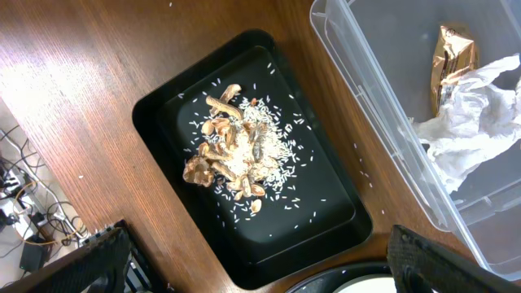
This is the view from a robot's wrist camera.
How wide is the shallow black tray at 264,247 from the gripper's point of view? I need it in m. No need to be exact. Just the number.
0.19

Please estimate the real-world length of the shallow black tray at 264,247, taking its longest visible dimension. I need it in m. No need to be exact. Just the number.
0.28

